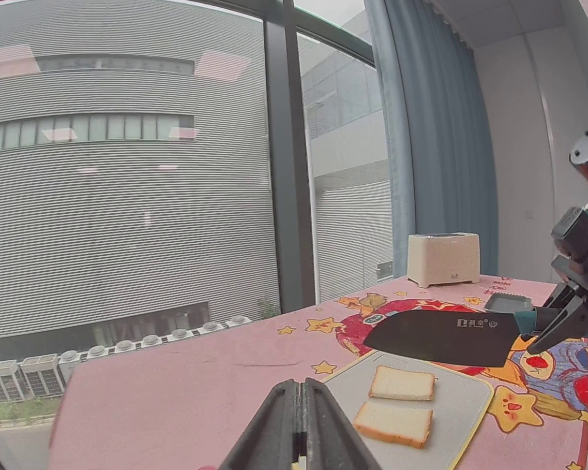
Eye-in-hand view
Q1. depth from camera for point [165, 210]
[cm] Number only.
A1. 83.7

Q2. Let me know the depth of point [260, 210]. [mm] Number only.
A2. 1052

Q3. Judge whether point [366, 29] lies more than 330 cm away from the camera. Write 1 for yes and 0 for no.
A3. 0

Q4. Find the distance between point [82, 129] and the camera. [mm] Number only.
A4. 655

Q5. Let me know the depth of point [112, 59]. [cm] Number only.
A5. 68.3

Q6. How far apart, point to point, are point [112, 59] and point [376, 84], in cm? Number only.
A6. 143.7

